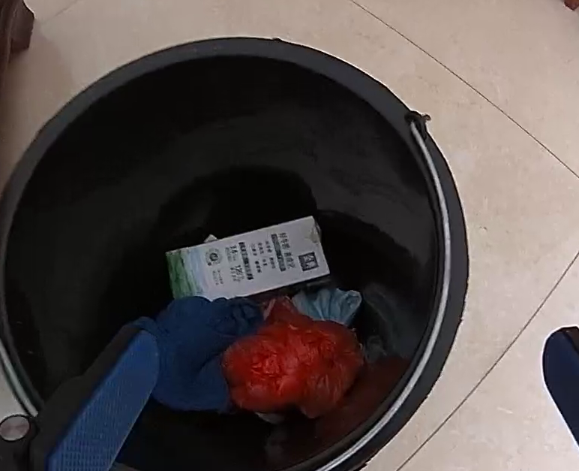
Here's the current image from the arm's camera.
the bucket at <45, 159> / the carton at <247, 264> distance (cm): 18.9
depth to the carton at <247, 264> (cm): 37.6
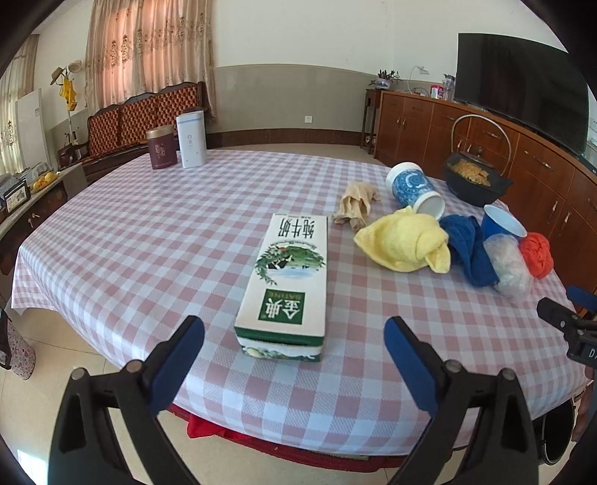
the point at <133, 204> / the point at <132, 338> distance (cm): 28.2
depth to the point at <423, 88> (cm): 146.8
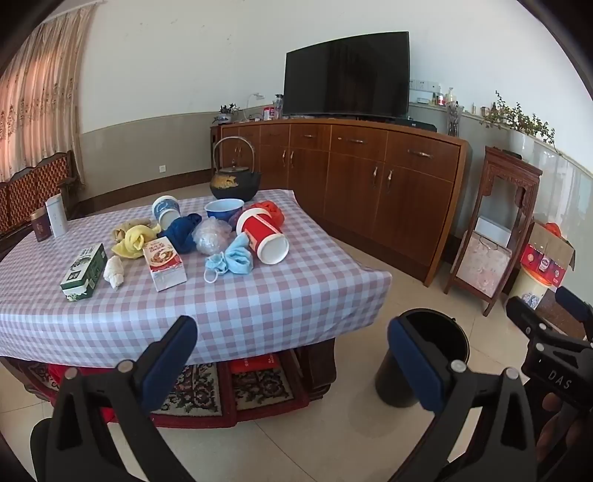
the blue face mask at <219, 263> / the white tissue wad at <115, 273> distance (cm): 17.6
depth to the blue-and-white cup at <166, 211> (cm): 43.7
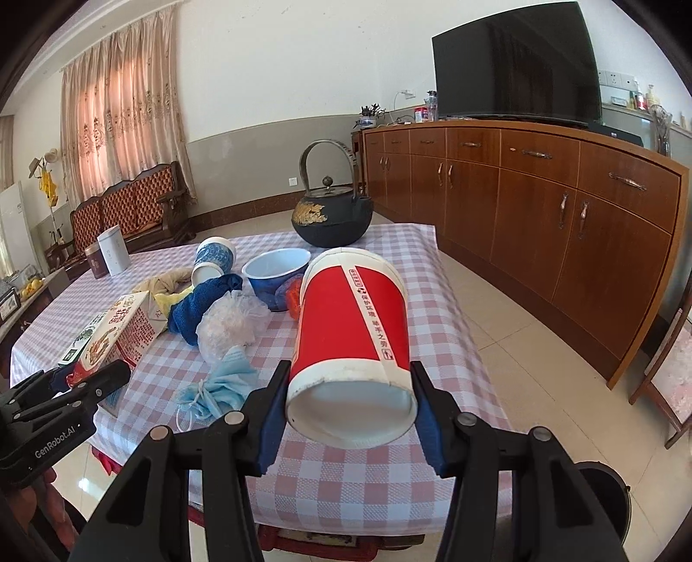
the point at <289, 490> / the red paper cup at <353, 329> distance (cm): 12.6
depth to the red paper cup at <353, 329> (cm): 9.9
